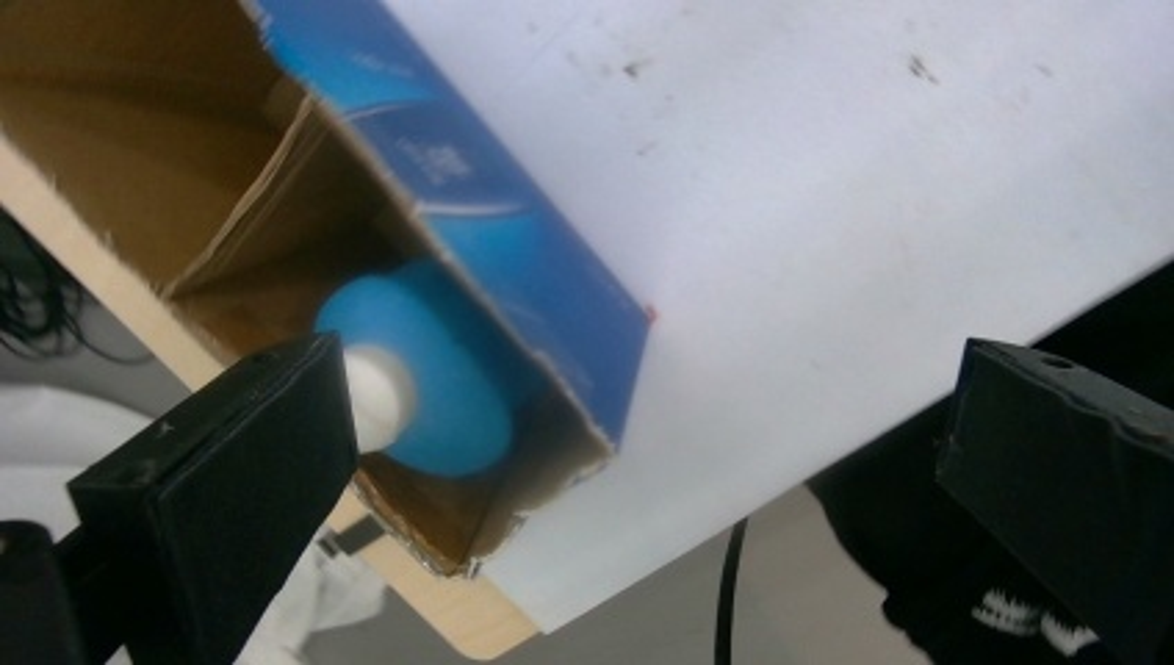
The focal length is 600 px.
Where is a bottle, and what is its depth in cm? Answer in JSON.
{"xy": [441, 380], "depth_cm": 19.9}
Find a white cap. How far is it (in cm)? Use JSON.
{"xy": [380, 383], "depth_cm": 18.2}
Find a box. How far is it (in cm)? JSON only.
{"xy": [256, 139], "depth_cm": 32.6}
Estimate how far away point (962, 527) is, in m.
0.461
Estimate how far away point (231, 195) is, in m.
0.276
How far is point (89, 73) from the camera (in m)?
0.249
